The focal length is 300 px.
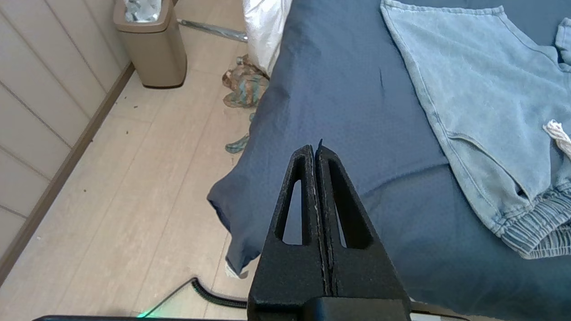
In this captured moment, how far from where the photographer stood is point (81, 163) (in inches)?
43.57

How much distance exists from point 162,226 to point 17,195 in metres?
0.428

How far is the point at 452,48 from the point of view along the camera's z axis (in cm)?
53.6

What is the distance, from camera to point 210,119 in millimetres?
1235

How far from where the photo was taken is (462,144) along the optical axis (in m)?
0.446

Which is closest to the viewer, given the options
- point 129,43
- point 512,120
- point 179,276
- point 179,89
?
point 512,120

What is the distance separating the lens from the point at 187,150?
116.3cm

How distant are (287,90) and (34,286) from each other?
3.334ft

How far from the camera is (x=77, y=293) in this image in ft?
2.952

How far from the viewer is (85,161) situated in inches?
43.69

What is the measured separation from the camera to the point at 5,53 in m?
0.768

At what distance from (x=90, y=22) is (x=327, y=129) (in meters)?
1.015

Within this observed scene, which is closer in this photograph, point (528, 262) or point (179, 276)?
point (528, 262)

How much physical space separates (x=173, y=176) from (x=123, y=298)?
0.426 metres

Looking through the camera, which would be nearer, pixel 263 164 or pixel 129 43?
pixel 263 164

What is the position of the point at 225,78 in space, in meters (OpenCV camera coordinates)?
(-0.257, -0.359, 1.296)

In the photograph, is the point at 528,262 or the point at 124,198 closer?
the point at 528,262

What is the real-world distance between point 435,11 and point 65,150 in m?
1.191

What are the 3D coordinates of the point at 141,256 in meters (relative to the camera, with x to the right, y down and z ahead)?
(-0.470, 0.315, 0.963)

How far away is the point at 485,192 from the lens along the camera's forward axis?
0.420 metres

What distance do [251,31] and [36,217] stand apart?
37.50 inches

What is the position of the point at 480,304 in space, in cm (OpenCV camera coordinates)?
(30.1, 22.2, 44.6)

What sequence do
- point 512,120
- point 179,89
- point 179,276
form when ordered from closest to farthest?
1. point 512,120
2. point 179,276
3. point 179,89
